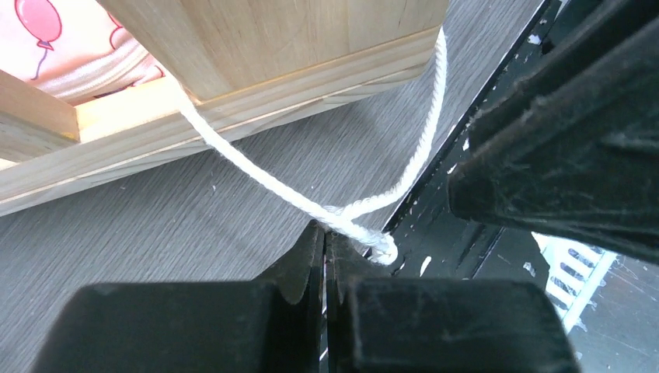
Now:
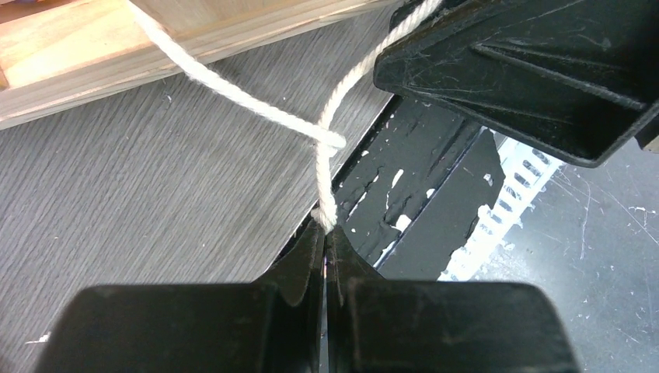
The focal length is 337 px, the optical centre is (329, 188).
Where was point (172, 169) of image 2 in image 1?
[207, 250]
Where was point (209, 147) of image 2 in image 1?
[242, 230]
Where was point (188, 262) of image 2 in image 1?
hidden
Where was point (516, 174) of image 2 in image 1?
[562, 264]
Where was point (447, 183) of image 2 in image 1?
[481, 271]
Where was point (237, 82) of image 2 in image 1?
[272, 173]
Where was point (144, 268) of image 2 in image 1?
hidden
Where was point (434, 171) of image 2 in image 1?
[465, 259]
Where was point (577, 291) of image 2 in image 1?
out of view
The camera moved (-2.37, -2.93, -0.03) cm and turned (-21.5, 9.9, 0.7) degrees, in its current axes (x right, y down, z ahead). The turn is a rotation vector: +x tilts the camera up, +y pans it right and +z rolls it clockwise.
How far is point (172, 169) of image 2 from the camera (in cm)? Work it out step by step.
Same point in image 1: (207, 250)
Lens distortion: small
Corrected for the turn = (207, 250) rotated by (21.5, -9.9, -0.7) degrees = (135, 124)
Shift in y = 124 - 169 = -45 px
Pixels from centre = 124 - 188 = -64 px
Depth = (focal length * move down - pixels from centre * move ahead) / shift = (337 * (-2.93) - (-64) * (-0.03)) / (-45) = (-987.41 - 1.92) / (-45) = -989.33 / (-45) = 22.0 cm
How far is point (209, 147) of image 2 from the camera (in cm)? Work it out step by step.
Same point in image 1: (242, 230)
Lens distortion: small
Corrected for the turn = (242, 230) rotated by (21.5, -9.9, -0.7) degrees = (172, 101)
Shift in y = 101 - 147 = -46 px
Pixels from centre = 101 - 188 = -87 px
Depth = (focal length * move down - pixels from centre * move ahead) / shift = (337 * (-2.93) - (-87) * (-0.03)) / (-46) = (-987.41 - 2.61) / (-46) = -990.02 / (-46) = 21.5 cm
